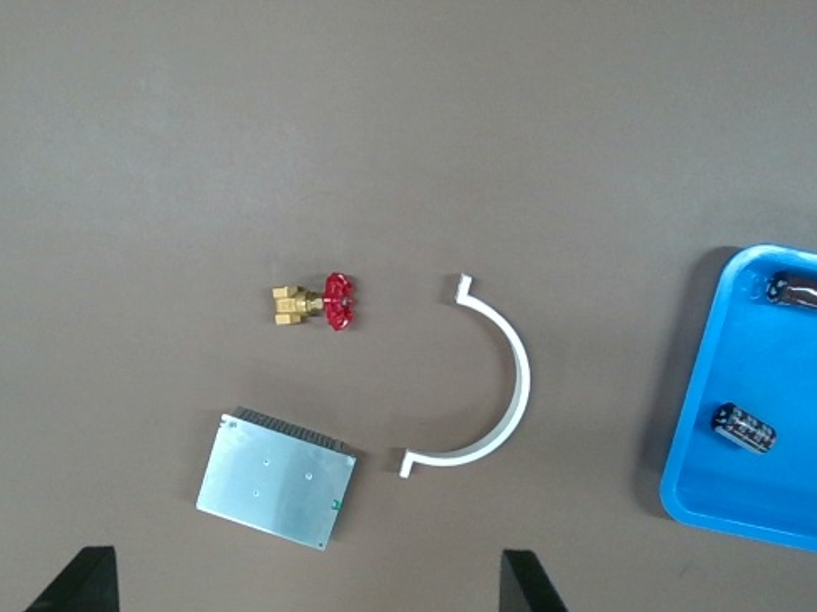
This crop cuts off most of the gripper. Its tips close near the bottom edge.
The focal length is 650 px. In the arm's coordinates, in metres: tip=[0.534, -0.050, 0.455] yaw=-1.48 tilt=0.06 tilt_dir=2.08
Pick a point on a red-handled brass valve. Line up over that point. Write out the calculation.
Red-handled brass valve: pixel (297, 302)
Where the gripper would land: (365, 350)
Offset right in the image ~ -0.060 m
Offset up in the image ~ 0.048 m
Image right, in the arm's axes = (cos(yaw), sin(yaw)) = (cos(-1.48), sin(-1.48)) = (0.091, -0.996)
Image up, in the arm's axes = (-sin(yaw), cos(yaw)) = (0.996, 0.091)
Move = offset right * image right + offset up * image up = -0.060 * (0.091, -0.996) + 0.048 * (0.996, 0.091) = (0.042, 0.064) m
New position = tip + move = (0.534, -0.050) + (0.042, 0.064) = (0.576, 0.014) m
Length of the move = sqrt(0.042**2 + 0.064**2) = 0.077 m
Already lined up (within 0.02 m)? 0.077 >= 0.02, so no
